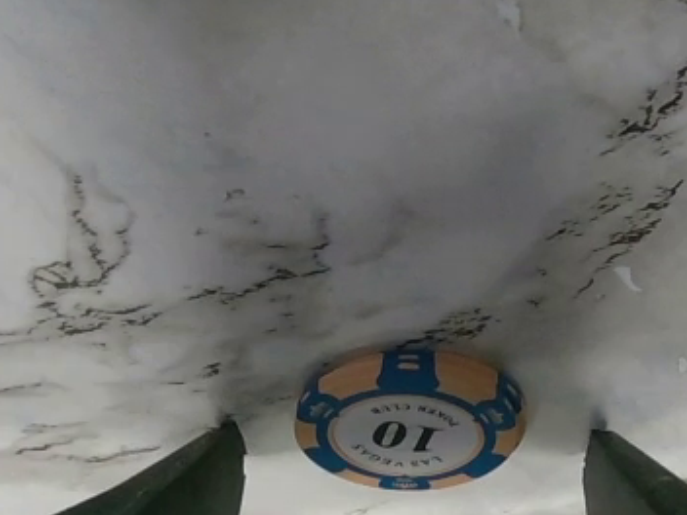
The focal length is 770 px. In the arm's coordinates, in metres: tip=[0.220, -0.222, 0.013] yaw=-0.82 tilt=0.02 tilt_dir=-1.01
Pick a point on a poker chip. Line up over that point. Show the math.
Poker chip: pixel (395, 420)
Where the gripper would land: (413, 448)
Gap right in the picture ≈ -0.002 m
Gap up in the picture ≈ 0.018 m
Picture right, in the arm's axes = (cos(yaw), sin(yaw)) = (cos(-0.82), sin(-0.82)) = (0.682, -0.731)
Picture up, in the arm's axes = (-sin(yaw), cos(yaw)) = (0.731, 0.682)
Move = gap right × picture right + gap up × picture up = -0.002 × (0.682, -0.731) + 0.018 × (0.731, 0.682) = (0.012, 0.014) m
Target = tip + move = (0.220, -0.222) + (0.012, 0.014) = (0.232, -0.208) m
Length of the move = √(0.012² + 0.014²) = 0.018 m
Lined up before moving (within 0.02 m)? 0.018 < 0.02, so yes
